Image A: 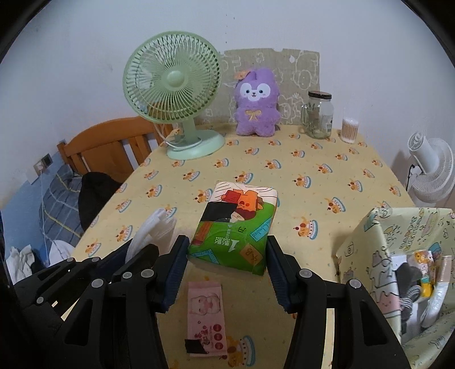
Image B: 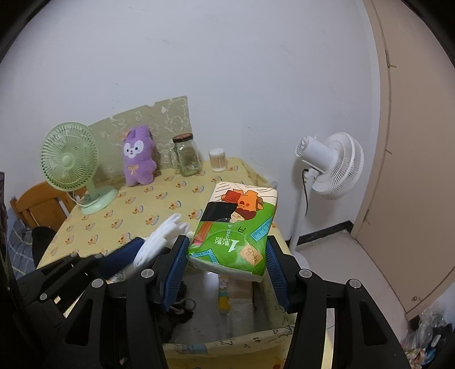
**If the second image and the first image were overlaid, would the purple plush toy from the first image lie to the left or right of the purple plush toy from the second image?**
Right.

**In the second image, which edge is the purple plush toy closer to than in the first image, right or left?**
Left.

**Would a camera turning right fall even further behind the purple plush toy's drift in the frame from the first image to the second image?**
Yes.

